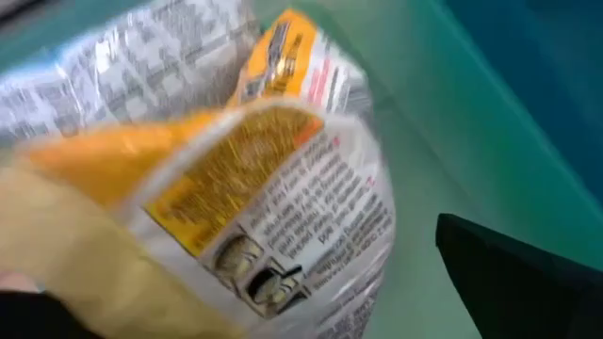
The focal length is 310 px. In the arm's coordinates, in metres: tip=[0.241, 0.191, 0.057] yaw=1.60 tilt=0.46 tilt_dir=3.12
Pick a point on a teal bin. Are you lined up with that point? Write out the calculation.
Teal bin: at (478, 168)
Spot straight below the gripper: (318, 218)
Error right in the picture ~ 0.097 m
Error up in the picture ~ 0.030 m
Picture right, in the arm's axes = (cos(yaw), sin(yaw)) = (cos(1.60), sin(1.60)) = (-0.029, 1.000)
Picture up, in the arm's axes = (-sin(yaw), cos(yaw)) = (-1.000, -0.029)
Move = error right * picture right + error up * picture up = 0.097 * (-0.029, 1.000) + 0.030 * (-1.000, -0.029) = (-0.033, 0.096) m
New position = tip + move = (0.241, 0.191) + (-0.033, 0.096) = (0.208, 0.287) m
Length of the move = sqrt((-0.033)**2 + 0.096**2) = 0.102 m
Lined up (within 0.02 m)? 0.102 >= 0.02, so no
